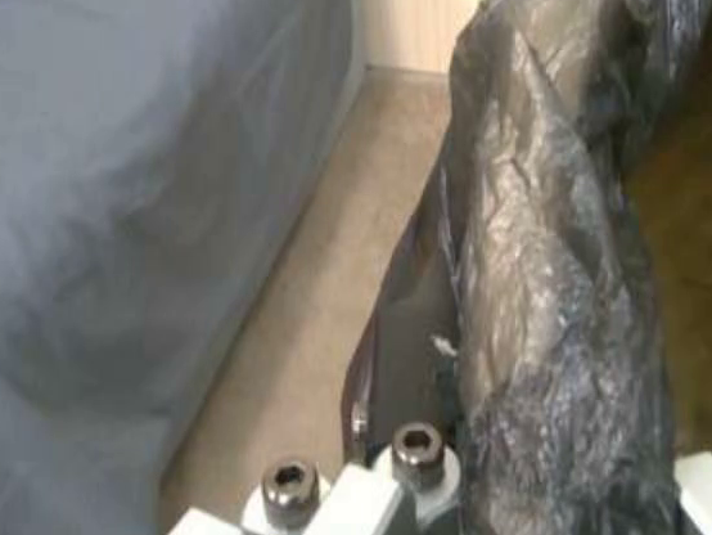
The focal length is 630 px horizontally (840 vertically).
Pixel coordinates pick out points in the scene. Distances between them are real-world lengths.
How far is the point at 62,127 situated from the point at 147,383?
0.16 meters

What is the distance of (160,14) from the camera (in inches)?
23.20

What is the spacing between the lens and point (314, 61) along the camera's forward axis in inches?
29.08

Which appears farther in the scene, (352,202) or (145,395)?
(352,202)

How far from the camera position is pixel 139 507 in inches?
18.21

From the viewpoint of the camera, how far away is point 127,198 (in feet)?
1.58

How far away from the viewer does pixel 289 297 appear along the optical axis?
2.560ft

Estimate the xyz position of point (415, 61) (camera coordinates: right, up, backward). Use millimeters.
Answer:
(98, 245, -1015)

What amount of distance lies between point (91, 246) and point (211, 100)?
157 millimetres

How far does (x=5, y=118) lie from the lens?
51.2 centimetres

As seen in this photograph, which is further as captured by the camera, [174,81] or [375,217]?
[375,217]

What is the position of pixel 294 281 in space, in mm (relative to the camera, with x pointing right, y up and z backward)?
(-73, -14, -794)

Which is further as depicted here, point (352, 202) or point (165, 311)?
point (352, 202)

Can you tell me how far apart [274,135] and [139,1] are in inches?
6.12

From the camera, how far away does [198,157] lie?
554 millimetres

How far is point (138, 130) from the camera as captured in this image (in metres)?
0.50

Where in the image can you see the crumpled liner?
[559, 364]

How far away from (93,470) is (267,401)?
26.9 centimetres
